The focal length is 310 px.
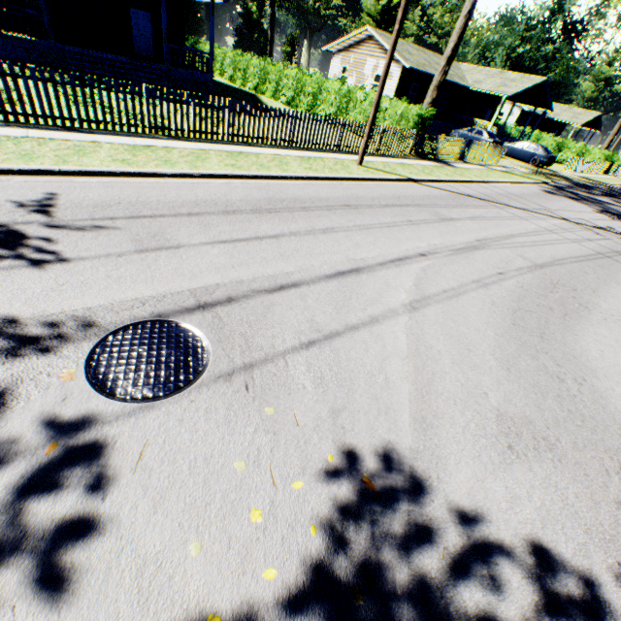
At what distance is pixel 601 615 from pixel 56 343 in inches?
201

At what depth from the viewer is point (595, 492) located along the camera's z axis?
3049mm

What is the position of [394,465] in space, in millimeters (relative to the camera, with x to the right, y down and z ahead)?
(766, 1412, 2832)

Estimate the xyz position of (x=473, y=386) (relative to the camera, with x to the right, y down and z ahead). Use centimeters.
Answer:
(203, 95, 386)

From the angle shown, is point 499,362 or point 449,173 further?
point 449,173

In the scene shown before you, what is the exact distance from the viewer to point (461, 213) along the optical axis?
10.1 meters

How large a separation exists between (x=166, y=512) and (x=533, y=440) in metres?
3.66

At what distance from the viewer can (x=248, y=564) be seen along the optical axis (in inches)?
81.5

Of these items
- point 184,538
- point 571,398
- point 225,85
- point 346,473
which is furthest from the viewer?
point 225,85

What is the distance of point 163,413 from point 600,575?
3.81 m

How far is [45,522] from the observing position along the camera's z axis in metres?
2.02

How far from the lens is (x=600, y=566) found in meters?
2.52

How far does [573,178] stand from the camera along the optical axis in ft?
86.2

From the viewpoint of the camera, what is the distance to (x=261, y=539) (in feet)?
7.20

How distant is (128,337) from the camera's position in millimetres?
3350

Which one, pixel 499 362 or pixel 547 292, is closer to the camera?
pixel 499 362

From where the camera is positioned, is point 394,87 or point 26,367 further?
point 394,87

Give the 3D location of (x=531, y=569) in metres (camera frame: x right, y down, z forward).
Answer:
(1.71, 2.00, 2.40)

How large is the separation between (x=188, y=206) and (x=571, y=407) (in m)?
7.06

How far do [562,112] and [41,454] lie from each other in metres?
76.5

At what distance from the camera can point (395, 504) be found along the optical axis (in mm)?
2568

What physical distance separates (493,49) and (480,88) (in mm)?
51629

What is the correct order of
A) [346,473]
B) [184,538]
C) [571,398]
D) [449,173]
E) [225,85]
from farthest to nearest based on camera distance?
[225,85] > [449,173] > [571,398] > [346,473] > [184,538]
